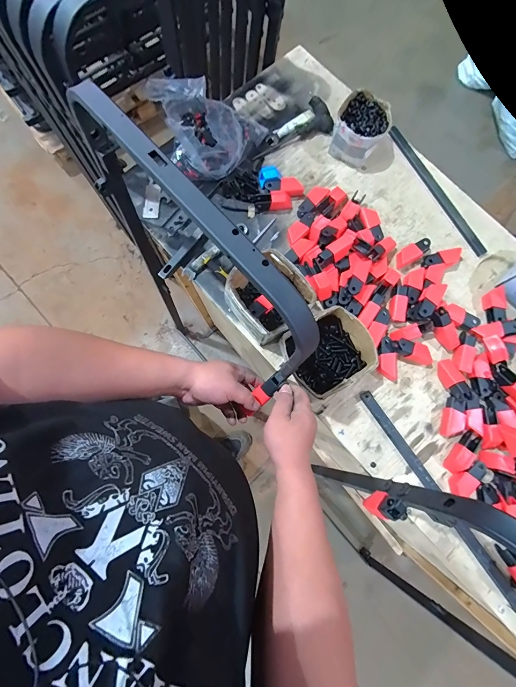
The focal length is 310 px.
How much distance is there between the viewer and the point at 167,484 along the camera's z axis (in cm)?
28.2

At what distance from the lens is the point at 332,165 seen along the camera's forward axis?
0.76 m

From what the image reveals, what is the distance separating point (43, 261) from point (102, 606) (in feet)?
5.65

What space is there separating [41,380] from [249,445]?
1.11 meters

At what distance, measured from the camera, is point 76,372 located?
1.162 feet

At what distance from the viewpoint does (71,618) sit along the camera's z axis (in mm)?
185

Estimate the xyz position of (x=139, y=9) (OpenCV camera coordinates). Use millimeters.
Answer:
(-520, -1464, 1368)

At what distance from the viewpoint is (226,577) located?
0.27m

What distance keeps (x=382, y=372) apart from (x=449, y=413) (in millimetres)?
157

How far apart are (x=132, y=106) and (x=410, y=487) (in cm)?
210.4

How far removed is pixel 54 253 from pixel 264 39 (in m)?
1.30

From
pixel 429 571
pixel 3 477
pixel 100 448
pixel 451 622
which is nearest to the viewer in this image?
pixel 3 477

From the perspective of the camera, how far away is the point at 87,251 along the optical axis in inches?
60.58

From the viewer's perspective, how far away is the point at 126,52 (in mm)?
1507

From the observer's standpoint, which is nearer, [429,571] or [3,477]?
[3,477]

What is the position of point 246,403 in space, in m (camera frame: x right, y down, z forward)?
(-0.017, 0.090, 0.472)

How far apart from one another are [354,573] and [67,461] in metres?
1.40

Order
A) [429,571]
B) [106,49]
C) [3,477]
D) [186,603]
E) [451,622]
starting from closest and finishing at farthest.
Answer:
1. [3,477]
2. [186,603]
3. [451,622]
4. [429,571]
5. [106,49]

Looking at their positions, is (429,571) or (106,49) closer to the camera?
(429,571)

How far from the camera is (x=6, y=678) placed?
150 mm

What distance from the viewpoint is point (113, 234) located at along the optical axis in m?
1.54

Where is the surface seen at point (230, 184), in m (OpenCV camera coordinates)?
(-0.064, -0.376, 0.738)
